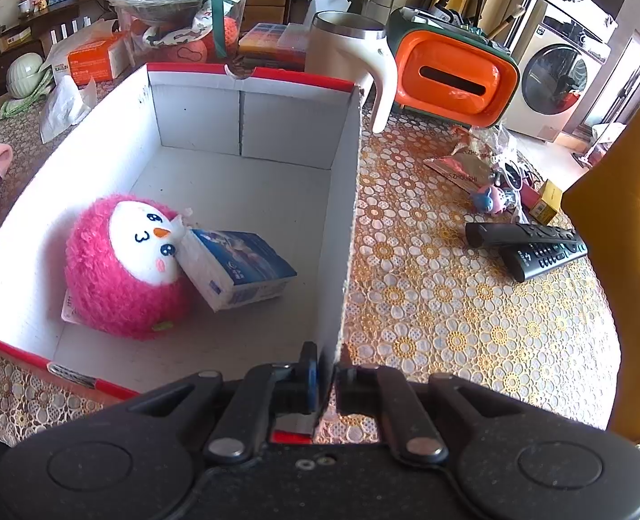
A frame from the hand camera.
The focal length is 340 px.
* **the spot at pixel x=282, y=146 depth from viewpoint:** 12.8 inches
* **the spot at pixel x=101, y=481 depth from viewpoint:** 1.5 inches
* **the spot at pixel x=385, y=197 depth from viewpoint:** 13.5 inches
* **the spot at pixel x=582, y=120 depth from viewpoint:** 62.9 inches
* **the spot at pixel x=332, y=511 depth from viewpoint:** 1.6 inches
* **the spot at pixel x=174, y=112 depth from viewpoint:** 11.7 inches
